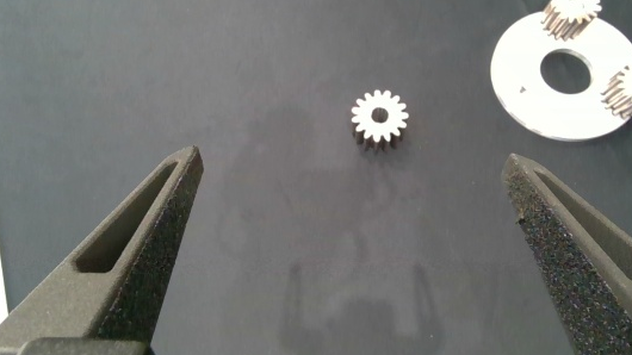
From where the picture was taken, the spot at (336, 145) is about 37.3 cm away.
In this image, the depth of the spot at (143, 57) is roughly 41.8 cm.
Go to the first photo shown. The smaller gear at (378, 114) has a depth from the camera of 36.5 cm.
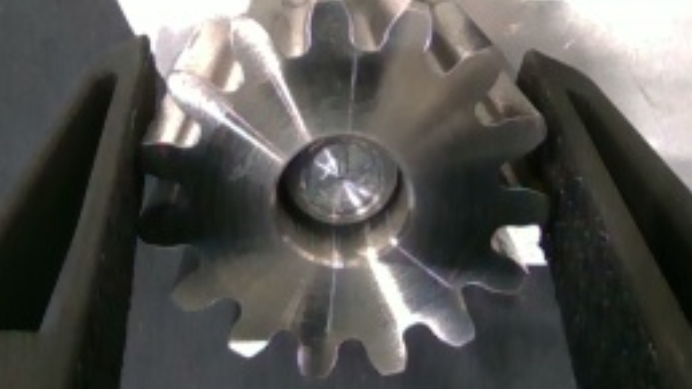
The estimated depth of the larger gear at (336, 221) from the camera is 10.9 cm.
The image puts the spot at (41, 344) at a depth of 7.5 cm.
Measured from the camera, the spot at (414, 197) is 10.4 cm away.
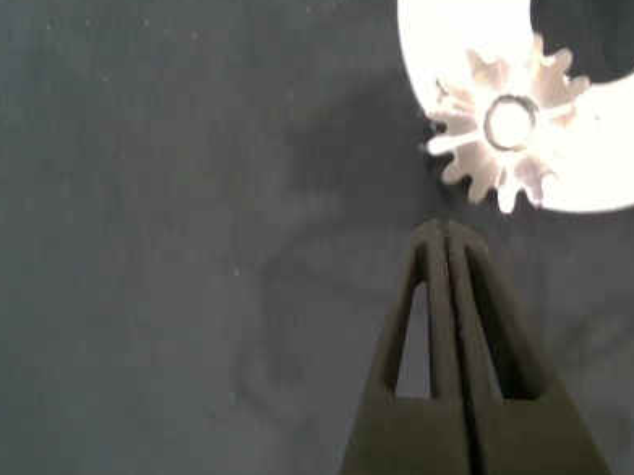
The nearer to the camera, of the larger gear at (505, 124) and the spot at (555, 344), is the larger gear at (505, 124).
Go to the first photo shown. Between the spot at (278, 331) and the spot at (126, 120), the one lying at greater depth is the spot at (126, 120).
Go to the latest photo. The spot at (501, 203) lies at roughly 15.8 cm from the camera.
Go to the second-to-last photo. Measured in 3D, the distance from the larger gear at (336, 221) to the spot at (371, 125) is 1.4 cm.
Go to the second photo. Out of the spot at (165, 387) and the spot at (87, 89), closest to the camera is the spot at (87, 89).
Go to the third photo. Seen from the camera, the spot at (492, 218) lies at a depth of 18.9 cm.
